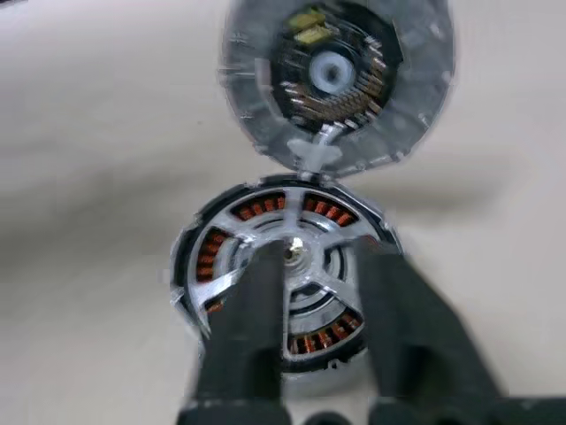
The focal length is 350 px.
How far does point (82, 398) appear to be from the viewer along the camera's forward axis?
132mm

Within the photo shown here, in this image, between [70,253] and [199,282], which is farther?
[70,253]

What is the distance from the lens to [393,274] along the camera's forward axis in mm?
78

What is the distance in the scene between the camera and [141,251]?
17.3cm

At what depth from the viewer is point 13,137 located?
23.8 centimetres

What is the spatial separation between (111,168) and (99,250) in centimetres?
6.0

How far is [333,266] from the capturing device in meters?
0.12

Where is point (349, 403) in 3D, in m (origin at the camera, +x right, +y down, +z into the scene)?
(0.024, 0.067, 0.121)

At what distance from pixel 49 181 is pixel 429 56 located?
0.21 metres

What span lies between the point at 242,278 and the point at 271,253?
0.50 inches

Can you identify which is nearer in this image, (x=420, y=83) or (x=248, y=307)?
(x=248, y=307)

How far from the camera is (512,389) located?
0.420 ft

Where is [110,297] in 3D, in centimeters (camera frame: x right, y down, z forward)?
(-7.7, 3.9, 15.8)

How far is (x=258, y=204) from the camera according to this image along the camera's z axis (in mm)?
135

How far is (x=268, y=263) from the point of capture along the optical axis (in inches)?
3.46

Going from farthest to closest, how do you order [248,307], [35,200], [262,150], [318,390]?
[35,200] > [262,150] > [318,390] > [248,307]

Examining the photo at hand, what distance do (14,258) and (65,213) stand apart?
0.03 m
